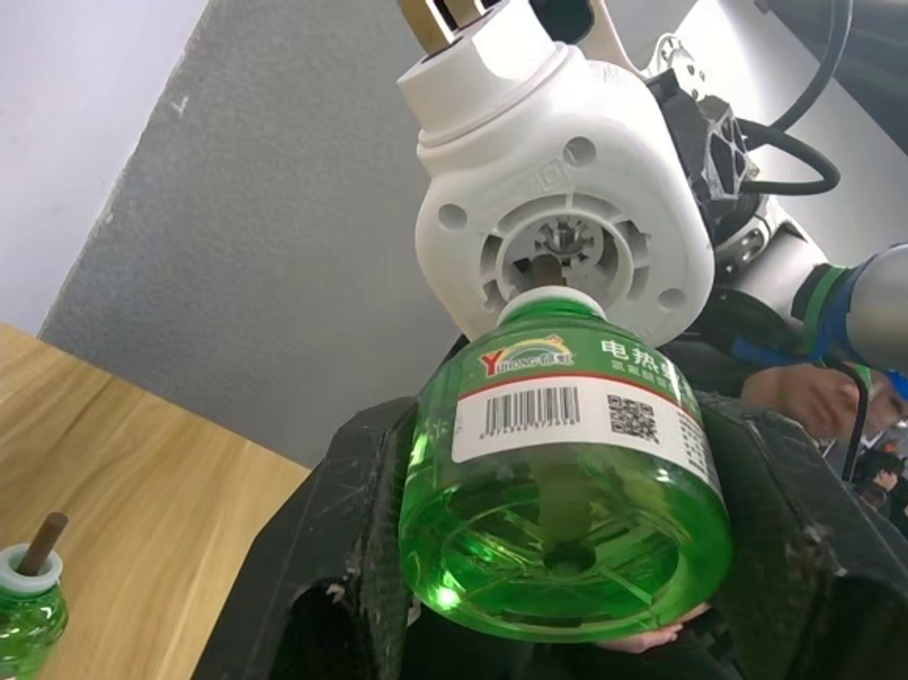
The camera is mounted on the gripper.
**Looking at the green bottle, would the small white cap at pixel column 36, row 586 have to come closer to the camera or go farther from it to end up there?
(A) closer
(B) farther**
(A) closer

**Toward the small white cap at pixel column 36, row 586: must the green bottle shift left or right in the frame?
(A) right
(B) left**
(B) left

**Is the gripper opening of 2 cm wide enough to fit around the green bottle?
(A) No
(B) Yes**
(A) No

